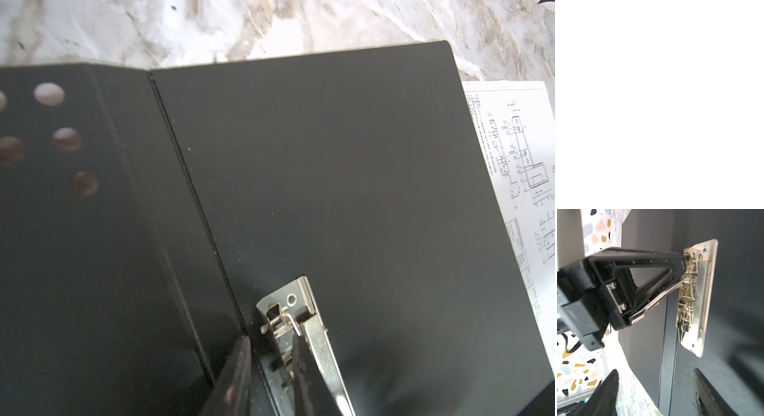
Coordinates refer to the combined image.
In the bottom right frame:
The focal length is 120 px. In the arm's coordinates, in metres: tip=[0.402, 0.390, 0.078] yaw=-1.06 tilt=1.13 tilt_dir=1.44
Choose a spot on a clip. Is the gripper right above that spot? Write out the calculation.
Clip: pixel (701, 291)
Where the gripper would land: (698, 362)
Error right in the picture ≈ 0.012 m
Error up in the picture ≈ 0.063 m
Picture right, in the arm's axes = (cos(yaw), sin(yaw)) = (cos(-1.06), sin(-1.06)) = (0.489, -0.872)
Picture up, in the arm's axes = (-sin(yaw), cos(yaw)) = (0.872, 0.489)
Move = error right × picture right + error up × picture up = 0.012 × (0.489, -0.872) + 0.063 × (0.872, 0.489) = (0.061, 0.020) m
New position = tip + move = (0.402, 0.390) + (0.061, 0.020) = (0.463, 0.410) m
Length of the move = √(0.061² + 0.020²) = 0.064 m
Lined up (within 0.02 m)? 0.064 ≥ 0.02, so no
